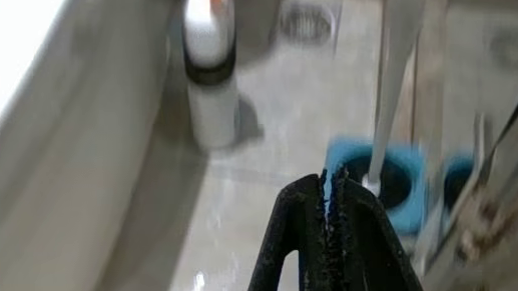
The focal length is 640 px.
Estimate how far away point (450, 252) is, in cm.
53.4
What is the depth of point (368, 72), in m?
0.915
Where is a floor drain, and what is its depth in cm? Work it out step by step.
Position in the image: (304, 19)
Edges: (279, 24), (333, 24)
Size in the image = 333 − 279 = 54 px
Actual size ≈ 8.1 cm
Distance = focal length × actual size ÷ size in the image = 640 × 8.1 ÷ 54 = 96.0 cm
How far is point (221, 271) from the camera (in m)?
0.783
